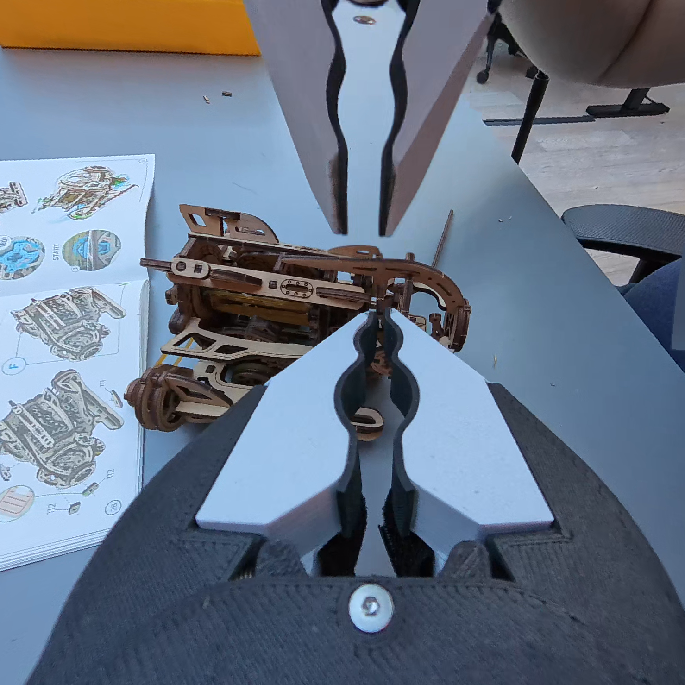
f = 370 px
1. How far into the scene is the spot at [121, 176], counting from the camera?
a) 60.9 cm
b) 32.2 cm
b)
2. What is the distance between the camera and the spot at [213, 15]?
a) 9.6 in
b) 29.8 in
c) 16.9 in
c)
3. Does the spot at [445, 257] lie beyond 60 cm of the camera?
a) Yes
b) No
b)
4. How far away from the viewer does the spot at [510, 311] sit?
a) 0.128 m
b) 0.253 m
b)
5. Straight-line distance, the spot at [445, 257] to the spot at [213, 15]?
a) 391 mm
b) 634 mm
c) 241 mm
a)
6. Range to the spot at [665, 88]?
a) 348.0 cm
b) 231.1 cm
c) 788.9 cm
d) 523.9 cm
b)
